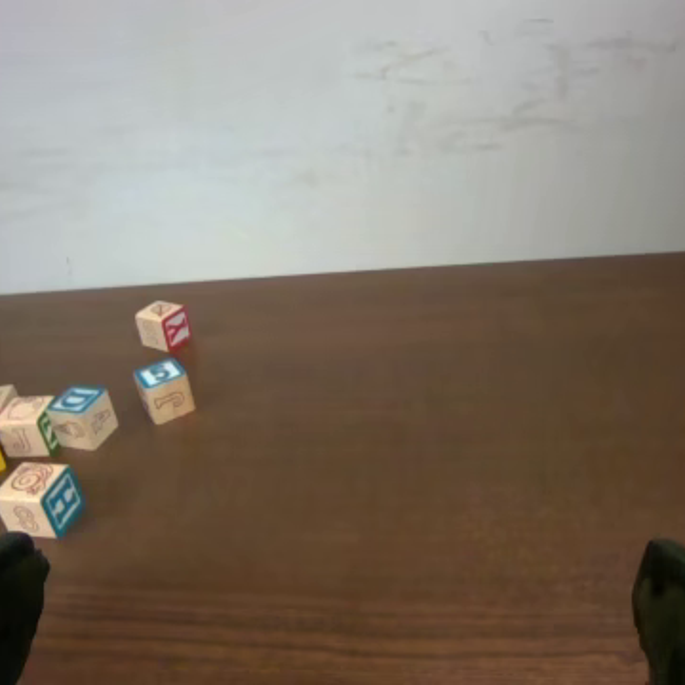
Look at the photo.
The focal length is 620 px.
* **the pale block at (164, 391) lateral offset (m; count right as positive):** -0.119
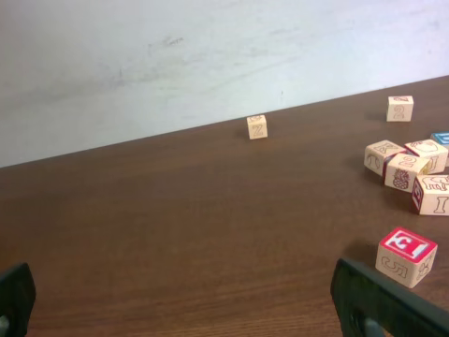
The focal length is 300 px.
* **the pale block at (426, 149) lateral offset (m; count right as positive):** 0.270
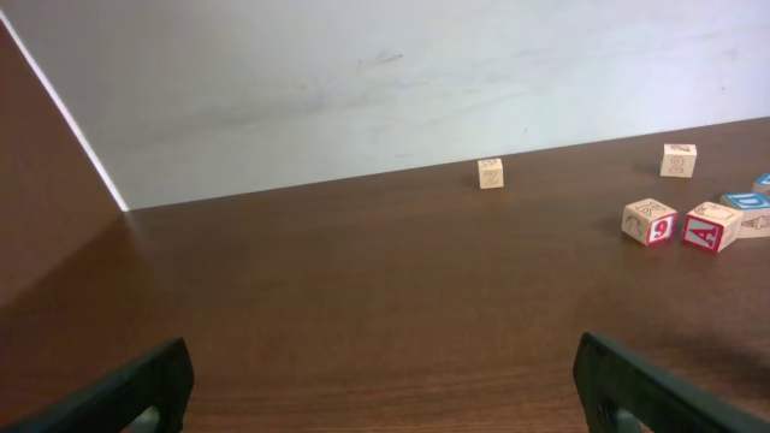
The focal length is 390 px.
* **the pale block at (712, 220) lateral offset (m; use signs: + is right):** 0.280
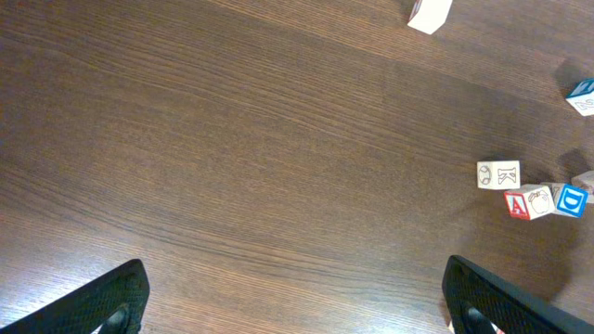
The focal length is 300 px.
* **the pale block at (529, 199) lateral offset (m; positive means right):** 0.250
